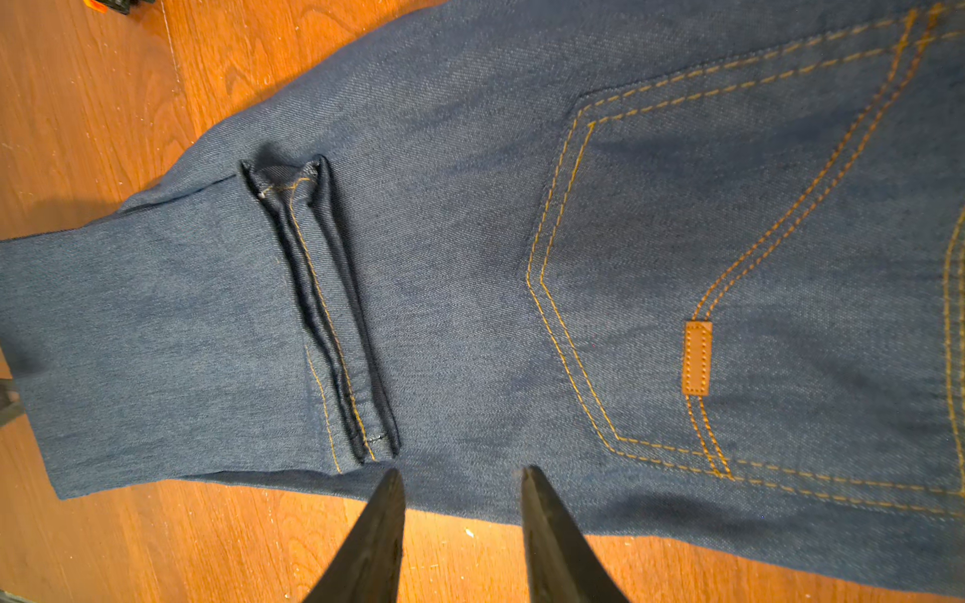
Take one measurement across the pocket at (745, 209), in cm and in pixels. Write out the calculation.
True size ~ 14.4 cm
Opposite edges: (745, 55), (745, 485)
Apparent size = 485 - 55 = 430 px
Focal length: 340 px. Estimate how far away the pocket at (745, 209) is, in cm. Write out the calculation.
Depth = focal length * true size / apparent size = 340 * 14.4 / 430 = 11.4 cm
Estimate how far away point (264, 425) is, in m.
0.225
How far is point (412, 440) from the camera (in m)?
0.194
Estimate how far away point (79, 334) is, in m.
0.256
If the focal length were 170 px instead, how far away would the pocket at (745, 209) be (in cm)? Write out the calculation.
Depth = focal length * true size / apparent size = 170 * 14.4 / 430 = 5.7 cm
